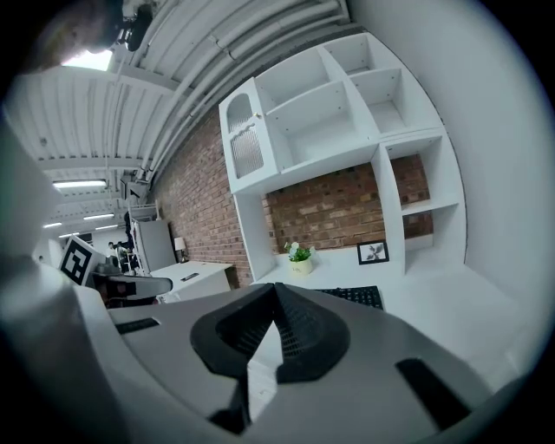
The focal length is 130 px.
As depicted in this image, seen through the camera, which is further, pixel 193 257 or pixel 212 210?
pixel 193 257

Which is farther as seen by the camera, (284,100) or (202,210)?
(202,210)

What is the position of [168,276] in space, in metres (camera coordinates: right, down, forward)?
(-1.146, 0.597, 1.097)

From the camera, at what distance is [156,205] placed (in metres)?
2.246

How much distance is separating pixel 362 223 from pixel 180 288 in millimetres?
1301

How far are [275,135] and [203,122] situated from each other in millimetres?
1380

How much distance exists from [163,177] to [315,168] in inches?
116.03

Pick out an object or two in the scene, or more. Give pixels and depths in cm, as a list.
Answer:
- keyboard (357,296): 33.9 cm

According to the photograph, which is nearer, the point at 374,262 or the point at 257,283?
the point at 374,262

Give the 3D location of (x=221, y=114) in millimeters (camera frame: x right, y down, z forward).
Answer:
(-352, -672, 669)

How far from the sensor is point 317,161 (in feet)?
1.567

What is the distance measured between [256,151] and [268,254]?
24.43 inches

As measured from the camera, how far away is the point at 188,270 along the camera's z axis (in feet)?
4.010

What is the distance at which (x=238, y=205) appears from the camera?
70.6cm

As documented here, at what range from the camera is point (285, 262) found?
85.1 centimetres

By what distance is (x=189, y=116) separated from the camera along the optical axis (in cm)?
118.4

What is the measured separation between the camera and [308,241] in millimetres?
846

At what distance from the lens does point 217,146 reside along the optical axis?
3.861 ft
